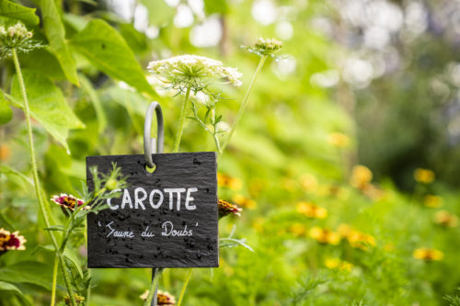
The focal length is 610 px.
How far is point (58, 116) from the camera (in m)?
0.59
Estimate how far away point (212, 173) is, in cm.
49.6
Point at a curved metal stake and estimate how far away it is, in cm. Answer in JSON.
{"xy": [147, 133], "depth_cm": 49.7}
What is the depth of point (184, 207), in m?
0.50
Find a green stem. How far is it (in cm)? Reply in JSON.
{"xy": [244, 102], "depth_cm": 51.8}
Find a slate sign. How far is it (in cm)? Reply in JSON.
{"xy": [157, 213], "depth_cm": 50.4}
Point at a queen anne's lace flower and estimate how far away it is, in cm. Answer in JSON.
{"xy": [193, 73], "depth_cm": 49.8}
